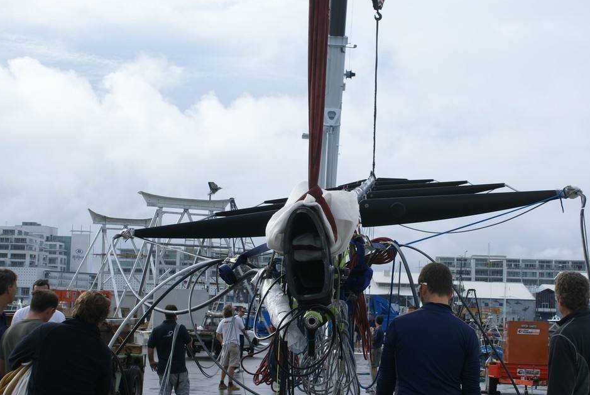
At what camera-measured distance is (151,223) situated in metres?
32.4

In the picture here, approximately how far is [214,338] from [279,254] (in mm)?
18134

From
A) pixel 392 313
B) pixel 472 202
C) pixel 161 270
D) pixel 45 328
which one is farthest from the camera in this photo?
pixel 161 270

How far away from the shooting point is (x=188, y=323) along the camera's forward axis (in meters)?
24.4

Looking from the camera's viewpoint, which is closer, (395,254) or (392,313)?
(395,254)

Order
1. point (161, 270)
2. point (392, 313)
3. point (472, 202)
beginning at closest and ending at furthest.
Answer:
point (472, 202)
point (392, 313)
point (161, 270)

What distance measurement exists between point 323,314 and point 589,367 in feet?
5.34

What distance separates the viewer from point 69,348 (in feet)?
13.7

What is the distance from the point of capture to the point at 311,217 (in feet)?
14.1

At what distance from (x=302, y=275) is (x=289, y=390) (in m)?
0.96

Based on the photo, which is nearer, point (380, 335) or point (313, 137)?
point (313, 137)

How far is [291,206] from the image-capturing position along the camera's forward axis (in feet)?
14.4

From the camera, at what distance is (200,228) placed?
19.9 ft

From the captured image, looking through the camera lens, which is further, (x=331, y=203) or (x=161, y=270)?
(x=161, y=270)

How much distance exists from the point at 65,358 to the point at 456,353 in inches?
93.2

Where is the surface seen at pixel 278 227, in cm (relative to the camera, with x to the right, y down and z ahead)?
(-11, 20, 442)

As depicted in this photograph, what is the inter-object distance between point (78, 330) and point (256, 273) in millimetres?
1767

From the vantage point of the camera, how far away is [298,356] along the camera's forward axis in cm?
516

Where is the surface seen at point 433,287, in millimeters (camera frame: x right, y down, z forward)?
(818, 530, 3982)

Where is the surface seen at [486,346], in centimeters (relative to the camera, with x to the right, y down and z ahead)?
(520, 408, 1842)

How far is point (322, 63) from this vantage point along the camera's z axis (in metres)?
4.51

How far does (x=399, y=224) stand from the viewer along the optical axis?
5.73m

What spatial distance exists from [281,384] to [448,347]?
1423mm
